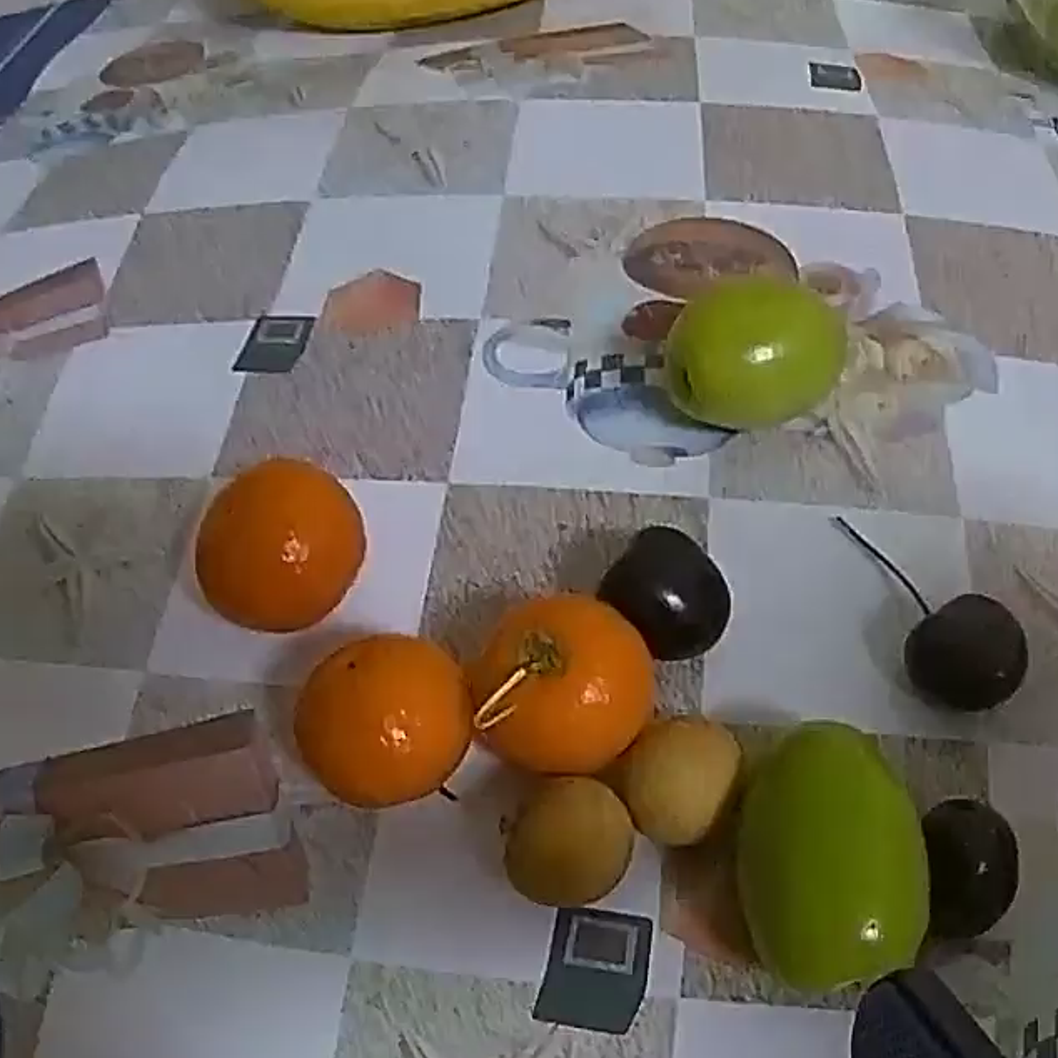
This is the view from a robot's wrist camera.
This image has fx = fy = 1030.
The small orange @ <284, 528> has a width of 3.6 cm.
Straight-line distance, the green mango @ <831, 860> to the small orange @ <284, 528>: 13.0 cm.
